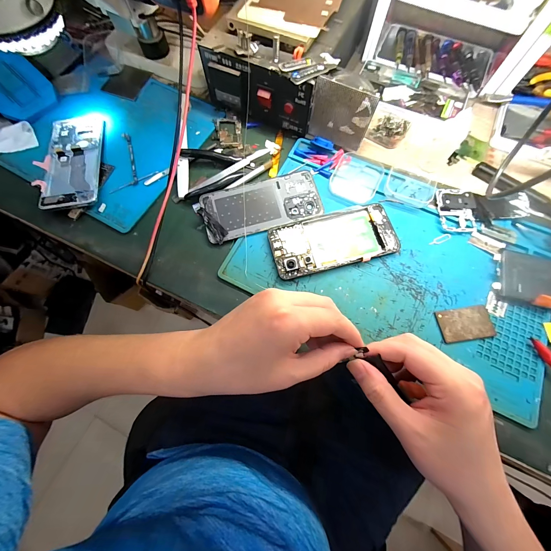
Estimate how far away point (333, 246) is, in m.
0.32
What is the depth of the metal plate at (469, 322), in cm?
28.7
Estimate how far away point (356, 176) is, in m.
0.34
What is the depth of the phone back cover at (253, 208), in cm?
33.5
